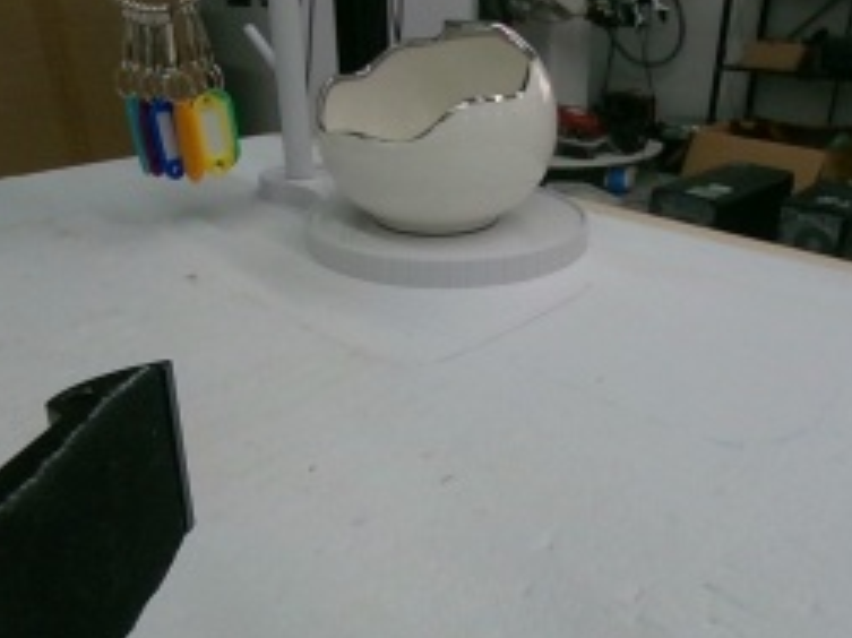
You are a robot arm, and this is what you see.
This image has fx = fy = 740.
The estimated width of the bowl seen at (476, 157) is 12.3cm.
Measured from the camera, the bowl seen at (476, 157) is 36.7cm away.
